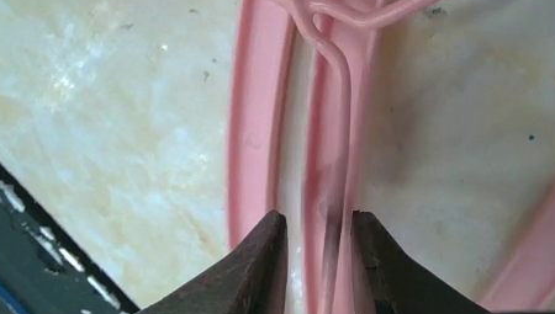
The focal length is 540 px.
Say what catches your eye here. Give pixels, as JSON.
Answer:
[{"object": "thicker pink hanger", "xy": [260, 84]}, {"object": "thin pink wire hanger", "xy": [341, 101]}]

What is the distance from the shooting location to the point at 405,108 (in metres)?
0.15

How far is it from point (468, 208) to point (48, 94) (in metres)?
0.16

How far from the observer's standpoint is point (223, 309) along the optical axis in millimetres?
82

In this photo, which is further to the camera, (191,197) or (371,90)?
(191,197)

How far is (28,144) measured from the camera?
23.0 centimetres

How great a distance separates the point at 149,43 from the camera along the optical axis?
0.581 feet

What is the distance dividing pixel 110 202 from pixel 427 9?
0.492 feet

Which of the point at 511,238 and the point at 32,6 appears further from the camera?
the point at 32,6

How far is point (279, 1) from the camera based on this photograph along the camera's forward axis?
0.461 ft

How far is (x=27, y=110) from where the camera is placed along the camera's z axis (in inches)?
8.67

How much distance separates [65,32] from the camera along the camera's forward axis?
0.630 feet

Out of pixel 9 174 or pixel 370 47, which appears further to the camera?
pixel 9 174

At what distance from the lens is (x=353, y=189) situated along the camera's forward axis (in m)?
0.16

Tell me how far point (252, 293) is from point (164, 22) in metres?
0.11

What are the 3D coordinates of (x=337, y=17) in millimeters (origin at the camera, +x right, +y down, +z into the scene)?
(16, -36, 137)

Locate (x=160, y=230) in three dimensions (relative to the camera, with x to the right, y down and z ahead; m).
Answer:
(-0.045, 0.029, 0.217)

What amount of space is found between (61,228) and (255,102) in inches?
5.22
